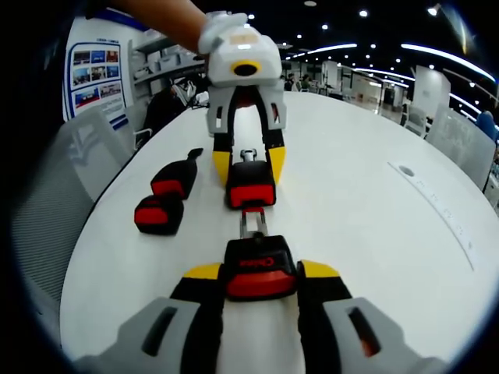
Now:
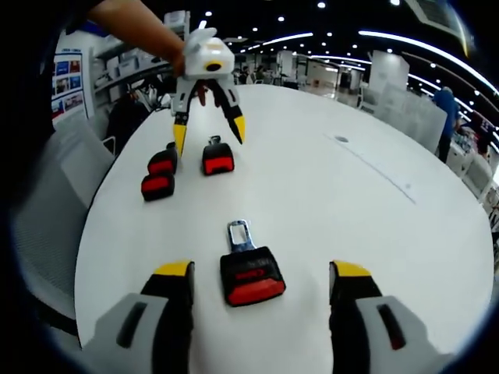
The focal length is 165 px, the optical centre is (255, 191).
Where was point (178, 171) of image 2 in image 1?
[192, 194]
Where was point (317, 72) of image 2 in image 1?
[361, 85]
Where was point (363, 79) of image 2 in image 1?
[407, 96]
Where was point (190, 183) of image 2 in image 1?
[204, 219]
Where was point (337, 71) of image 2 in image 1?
[381, 86]
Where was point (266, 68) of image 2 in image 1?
[311, 77]
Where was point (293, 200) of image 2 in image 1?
[355, 277]
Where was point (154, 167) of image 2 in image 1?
[159, 188]
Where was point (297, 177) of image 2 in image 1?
[362, 232]
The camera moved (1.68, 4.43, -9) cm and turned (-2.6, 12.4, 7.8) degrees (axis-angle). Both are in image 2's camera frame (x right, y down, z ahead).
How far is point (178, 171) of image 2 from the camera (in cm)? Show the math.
Same point in image 1: (192, 194)
Lens distortion: too large to triangulate
Depth ≈ 27.0 cm
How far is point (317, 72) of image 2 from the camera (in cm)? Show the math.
Same point in image 1: (361, 85)
Lens distortion: too large to triangulate
Depth ≈ 480.7 cm
